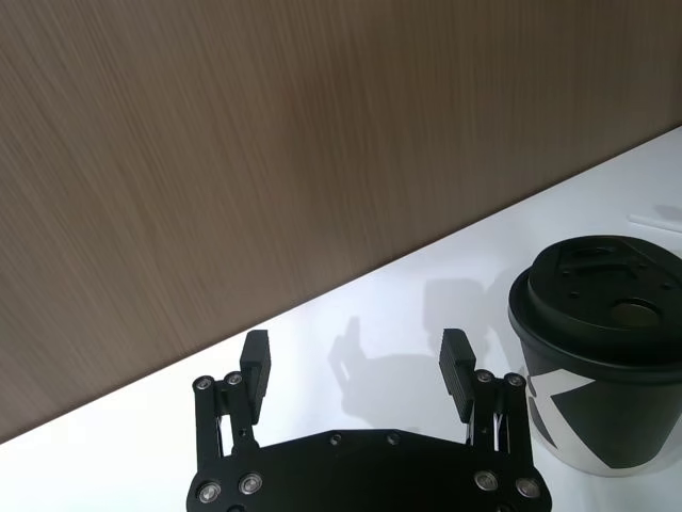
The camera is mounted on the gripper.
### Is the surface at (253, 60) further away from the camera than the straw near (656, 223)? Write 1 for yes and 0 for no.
0

